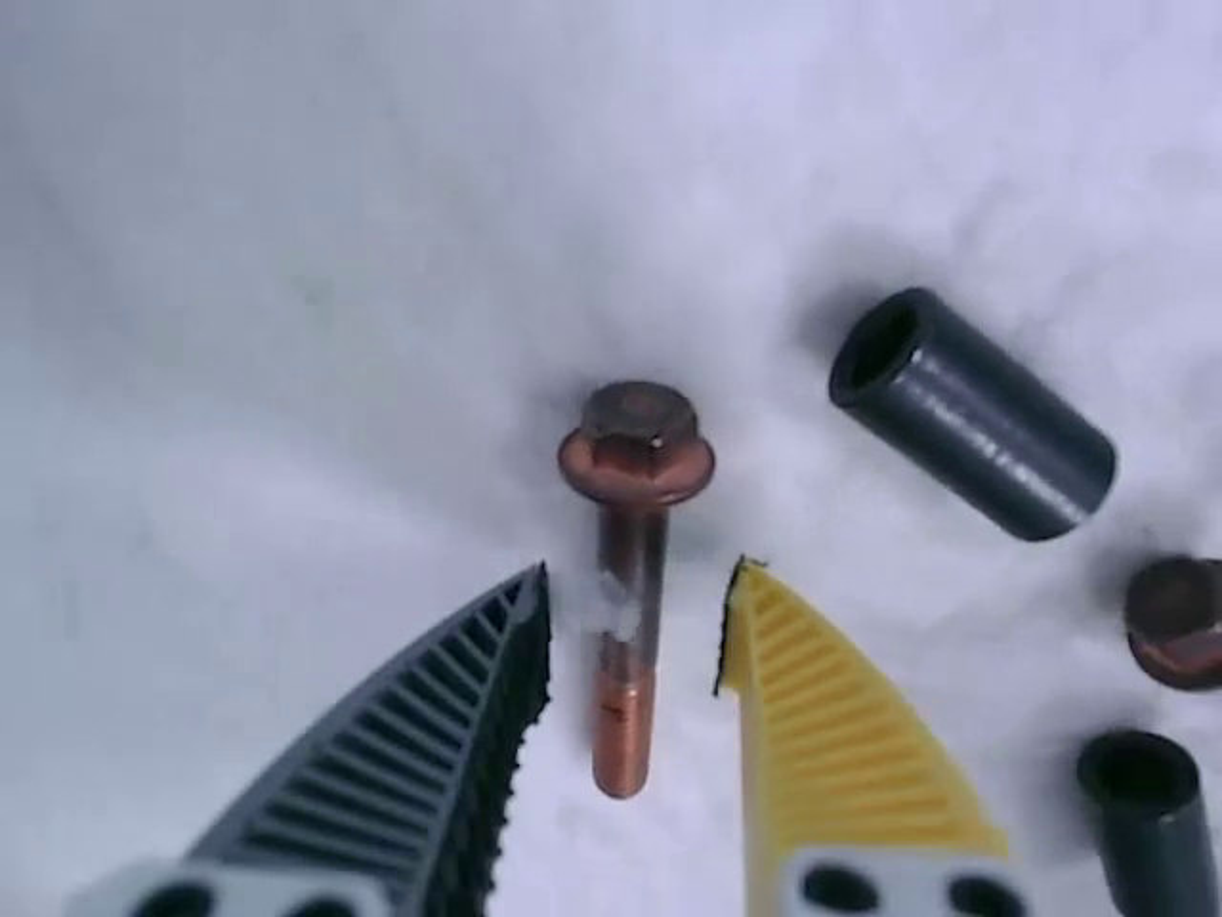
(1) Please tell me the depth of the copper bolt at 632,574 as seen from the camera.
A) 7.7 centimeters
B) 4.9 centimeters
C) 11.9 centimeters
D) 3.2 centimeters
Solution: C
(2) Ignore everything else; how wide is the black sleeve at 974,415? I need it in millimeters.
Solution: 16 millimeters
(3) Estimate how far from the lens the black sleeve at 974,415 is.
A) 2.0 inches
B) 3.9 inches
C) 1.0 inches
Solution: B
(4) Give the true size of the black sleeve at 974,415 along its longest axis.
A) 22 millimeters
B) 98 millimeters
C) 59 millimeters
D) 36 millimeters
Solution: D
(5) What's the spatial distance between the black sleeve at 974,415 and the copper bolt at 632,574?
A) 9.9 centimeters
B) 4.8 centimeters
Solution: B
